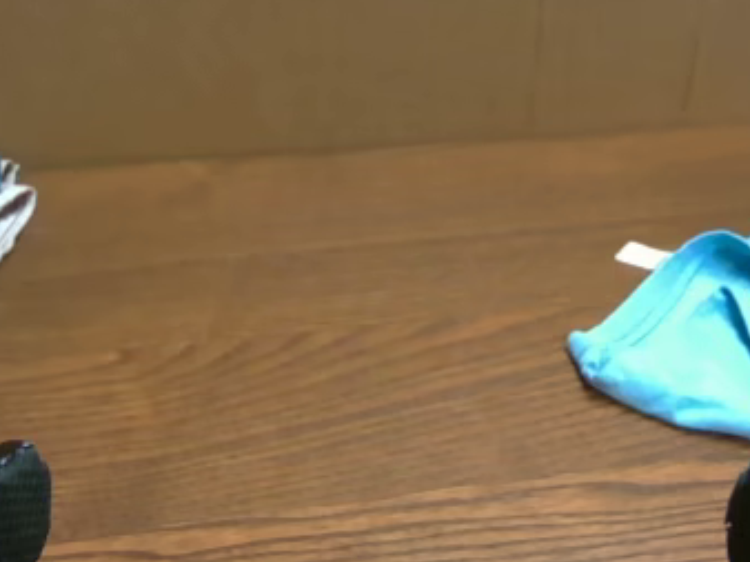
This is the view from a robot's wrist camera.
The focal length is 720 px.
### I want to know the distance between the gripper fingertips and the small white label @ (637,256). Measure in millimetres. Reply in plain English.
The small white label @ (637,256) sits 405 mm from the gripper's fingertips.

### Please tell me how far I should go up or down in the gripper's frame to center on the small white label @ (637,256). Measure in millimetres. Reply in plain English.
For the arm to point straight at the small white label @ (637,256), its up/down shift in the gripper's frame is 149 mm down.

